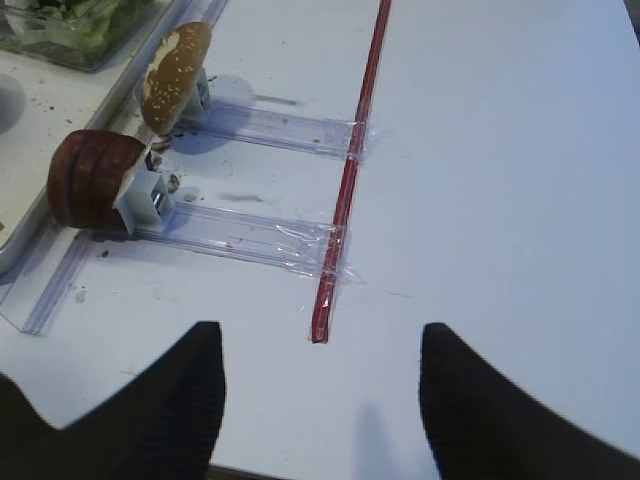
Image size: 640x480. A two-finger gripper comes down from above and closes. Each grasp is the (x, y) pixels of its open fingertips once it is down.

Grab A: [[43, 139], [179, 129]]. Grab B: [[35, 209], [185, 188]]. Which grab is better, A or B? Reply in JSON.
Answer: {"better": "B", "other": "misses"}

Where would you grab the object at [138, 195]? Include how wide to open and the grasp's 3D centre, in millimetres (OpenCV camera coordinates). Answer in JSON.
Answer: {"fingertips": [[33, 214], [172, 165]], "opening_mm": 88, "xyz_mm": [-139, -23, 316]}

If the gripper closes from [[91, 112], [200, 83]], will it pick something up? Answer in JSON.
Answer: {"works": false, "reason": "finger_hits_object"}

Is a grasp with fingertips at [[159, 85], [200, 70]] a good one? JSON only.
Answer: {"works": false, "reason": "too_narrow"}

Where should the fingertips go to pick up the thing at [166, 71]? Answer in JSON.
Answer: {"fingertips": [[138, 73], [221, 90]]}

